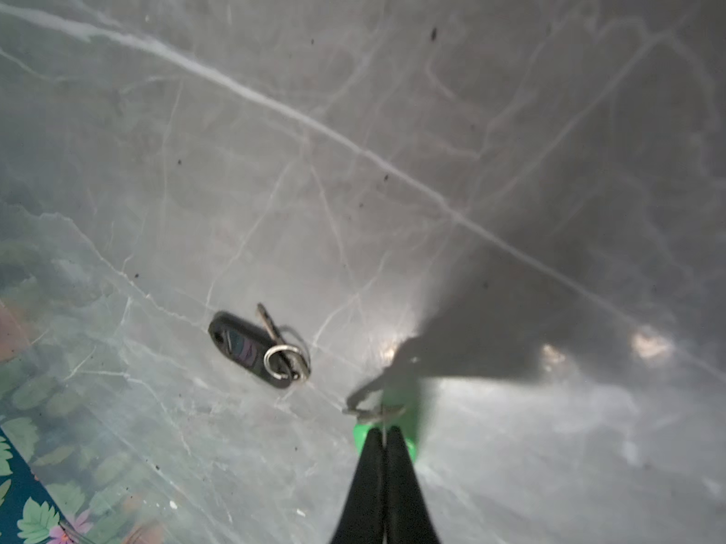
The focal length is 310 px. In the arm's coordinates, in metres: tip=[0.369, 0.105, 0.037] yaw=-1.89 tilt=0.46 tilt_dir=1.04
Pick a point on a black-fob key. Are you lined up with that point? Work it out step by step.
Black-fob key: pixel (241, 339)
Going straight down, the gripper lands at: (407, 390)
Offset right in the image ~ -0.078 m
Offset up in the image ~ 0.001 m
Image right, in the arm's axes = (cos(yaw), sin(yaw)) = (cos(-1.89), sin(-1.89)) = (-0.314, -0.949)
Image up, in the arm's axes = (-sin(yaw), cos(yaw)) = (0.949, -0.314)
Move = offset right * image right + offset up * image up = -0.078 * (-0.314, -0.949) + 0.001 * (0.949, -0.314) = (0.025, 0.074) m
New position = tip + move = (0.369, 0.105) + (0.025, 0.074) = (0.394, 0.179) m
Distance to move = sqrt(0.025**2 + 0.074**2) = 0.078 m
Lined up (within 0.02 m)? 0.078 >= 0.02, so no
